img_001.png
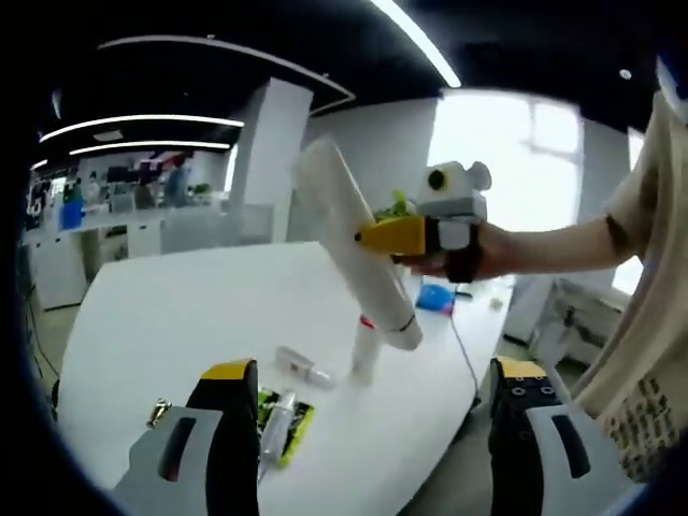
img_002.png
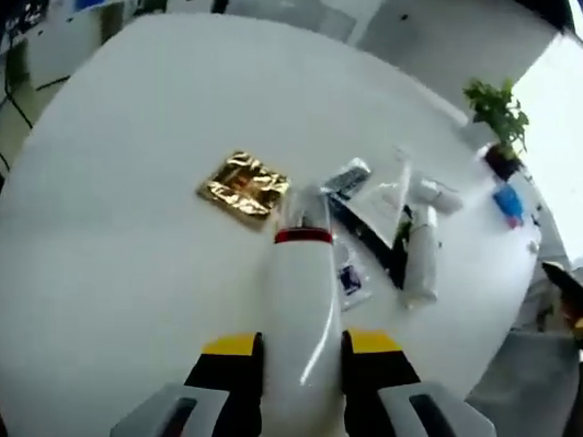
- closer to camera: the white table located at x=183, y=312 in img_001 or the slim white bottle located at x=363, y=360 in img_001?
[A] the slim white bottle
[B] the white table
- [A] the slim white bottle
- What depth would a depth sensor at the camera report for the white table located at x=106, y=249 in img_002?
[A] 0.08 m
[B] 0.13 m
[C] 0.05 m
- [B] 0.13 m
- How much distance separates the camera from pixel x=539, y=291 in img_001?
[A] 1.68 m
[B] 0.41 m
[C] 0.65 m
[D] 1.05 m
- [A] 1.68 m
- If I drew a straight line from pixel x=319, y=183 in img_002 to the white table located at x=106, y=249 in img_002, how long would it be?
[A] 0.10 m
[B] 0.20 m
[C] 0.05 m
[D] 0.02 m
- [B] 0.20 m
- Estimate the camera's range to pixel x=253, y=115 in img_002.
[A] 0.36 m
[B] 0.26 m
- [B] 0.26 m
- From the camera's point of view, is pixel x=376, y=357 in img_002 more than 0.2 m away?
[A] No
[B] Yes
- [A] No
